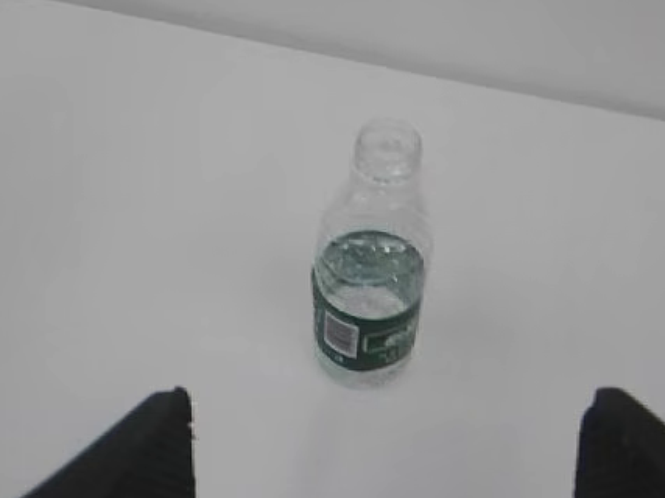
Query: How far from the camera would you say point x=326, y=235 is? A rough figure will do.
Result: 39 centimeters
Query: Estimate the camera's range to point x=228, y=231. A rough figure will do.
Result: 53 centimeters
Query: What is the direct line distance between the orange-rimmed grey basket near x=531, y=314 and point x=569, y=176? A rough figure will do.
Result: Not visible
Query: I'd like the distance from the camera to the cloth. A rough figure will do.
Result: No cloth visible
